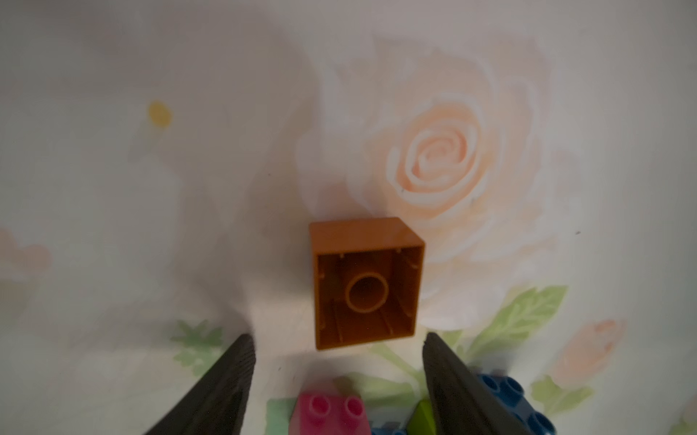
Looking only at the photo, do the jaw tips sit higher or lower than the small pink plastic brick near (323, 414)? Higher
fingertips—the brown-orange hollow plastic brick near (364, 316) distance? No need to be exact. 2 centimetres
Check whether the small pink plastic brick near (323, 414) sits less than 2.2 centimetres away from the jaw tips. No
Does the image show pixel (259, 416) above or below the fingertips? Below
